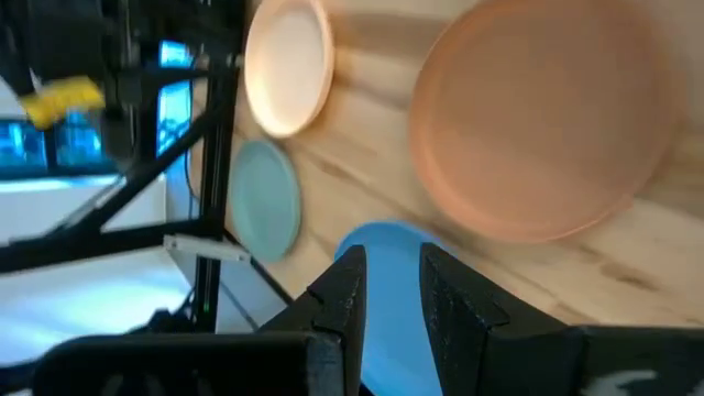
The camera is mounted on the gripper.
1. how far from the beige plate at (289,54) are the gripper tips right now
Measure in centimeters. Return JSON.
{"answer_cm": 44.0}
